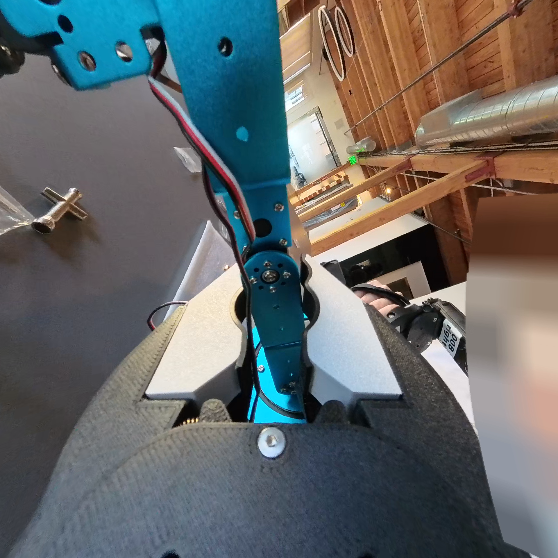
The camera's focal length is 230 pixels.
What's the z-distance of the surface at (520,108) from the camera in cm? Just the number.
178.8

What's the z-distance of the surface at (482,17) from the camera in cm? Just the number.
254.0

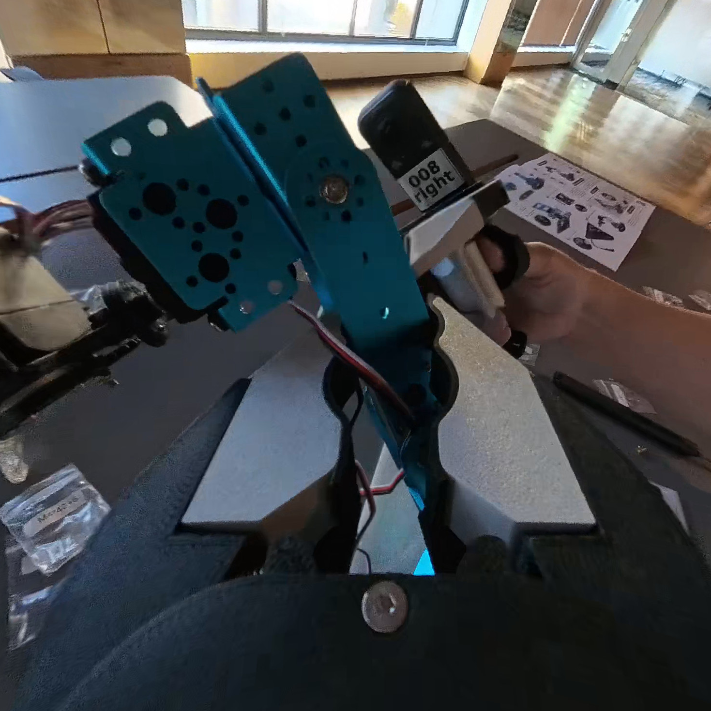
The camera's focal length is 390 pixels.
What's the z-distance of the surface at (66,402) from the camera in cm? Just the number.
31.4

What's the z-distance of the surface at (62,251) from the camera in cm? Just the number.
40.5

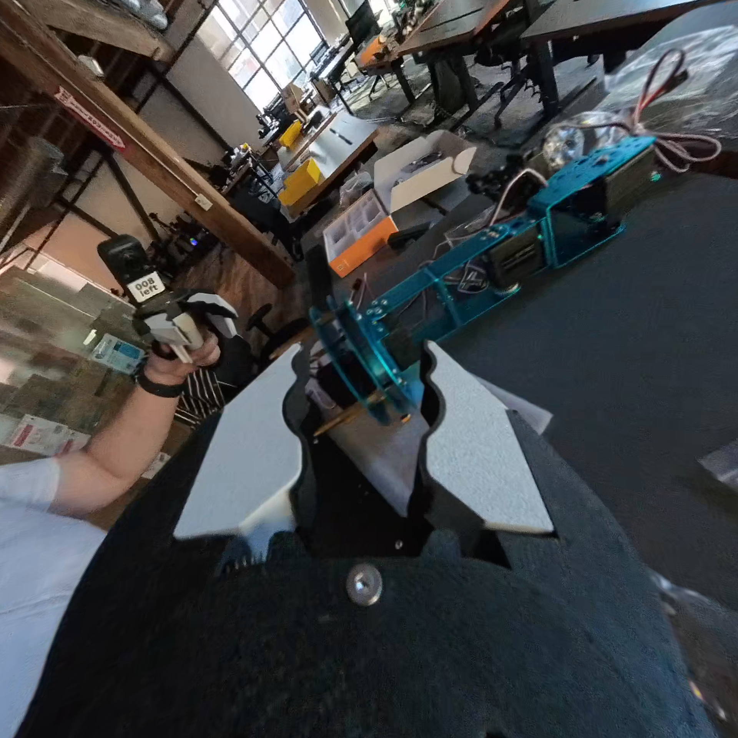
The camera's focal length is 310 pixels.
What's the z-distance of the surface at (0,522) from the camera in cm? Just the number.
32.5

What's the z-distance of the surface at (678,398) from the camera in cm? Just the number.
17.9

